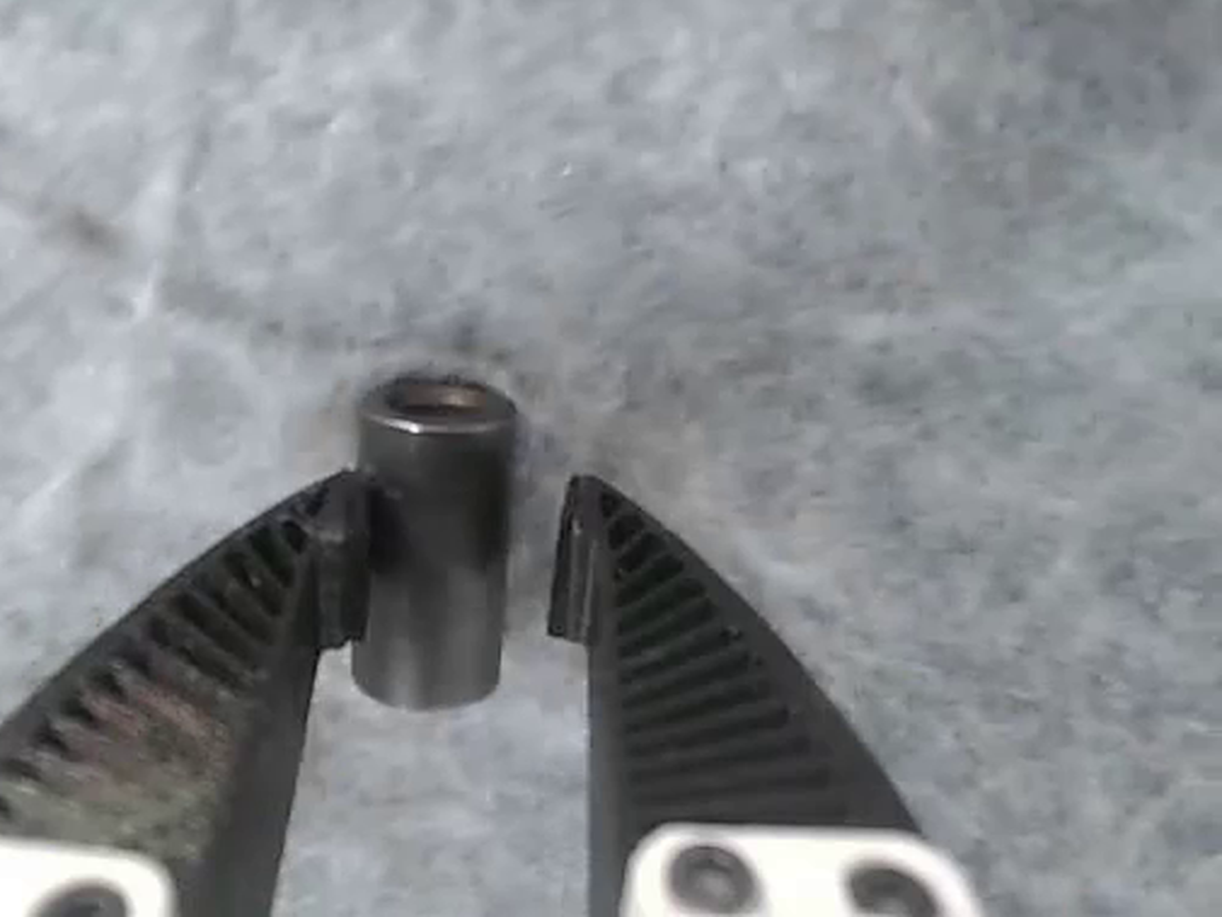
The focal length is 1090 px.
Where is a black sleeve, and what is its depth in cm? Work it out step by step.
Location: (436, 557)
Endpoints: (420, 707), (441, 376)
Apparent span = sqrt((441 - 420)^2 + (707 - 376)^2) = 332 px
True span: about 3.7 cm
Depth = focal length * true span / apparent span = 1090 * 3.7 / 332 = 12.1 cm
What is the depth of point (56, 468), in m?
0.131
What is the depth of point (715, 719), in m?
0.091
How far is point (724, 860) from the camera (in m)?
0.075
